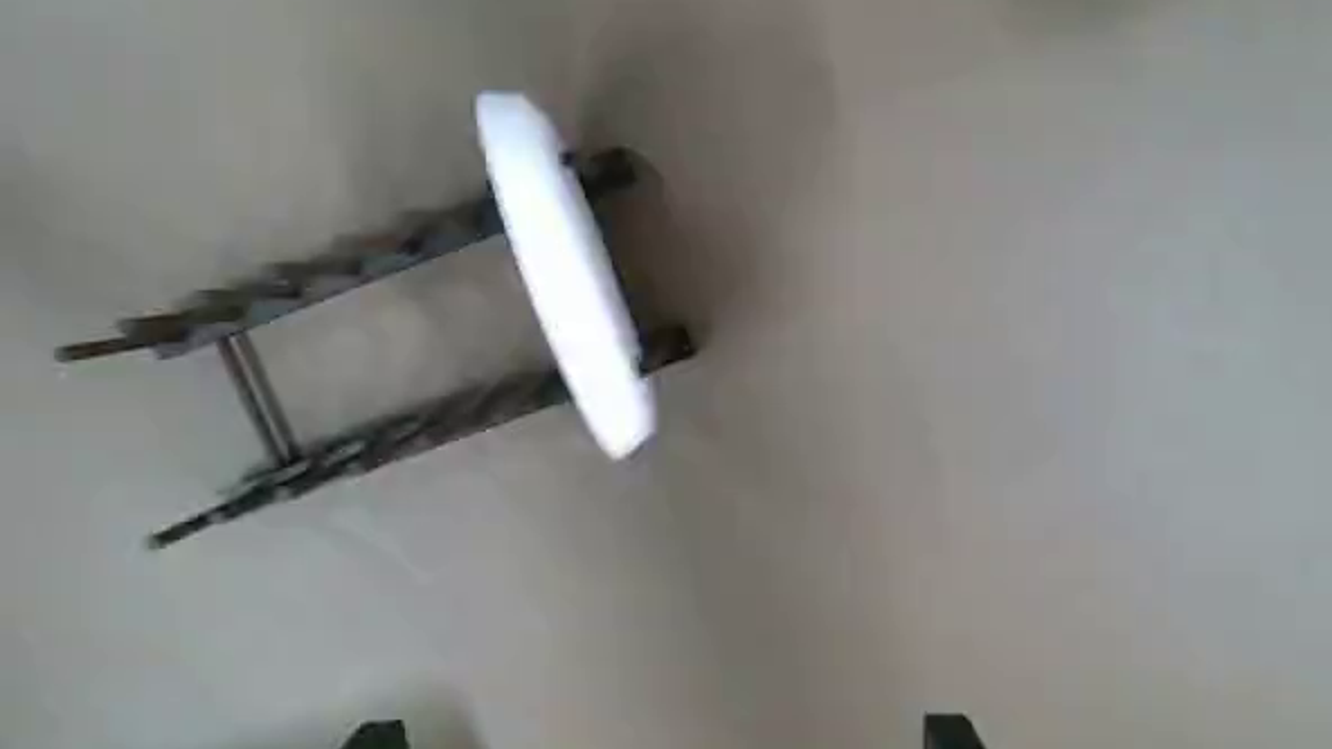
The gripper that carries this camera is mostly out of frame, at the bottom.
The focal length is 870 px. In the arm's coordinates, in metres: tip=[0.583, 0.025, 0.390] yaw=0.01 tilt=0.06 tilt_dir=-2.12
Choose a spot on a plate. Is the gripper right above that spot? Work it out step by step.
Plate: at (568, 273)
Where the gripper would land: (730, 403)
Gap right in the image ≈ -0.059 m
Gap up in the image ≈ 0.080 m
Image right, in the arm's axes = (cos(yaw), sin(yaw)) = (cos(0.01), sin(0.01)) = (1.000, 0.010)
Image up, in the arm's axes = (-sin(yaw), cos(yaw)) = (-0.010, 1.000)
Move = gap right × image right + gap up × image up = -0.059 × (1.000, 0.010) + 0.080 × (-0.010, 1.000) = (-0.060, 0.079) m
Target = tip + move = (0.583, 0.025) + (-0.060, 0.079) = (0.523, 0.104) m
Distance to move = √((-0.060)² + 0.079²) = 0.099 m
Lined up (within 0.02 m)? 0.099 ≥ 0.02, so no
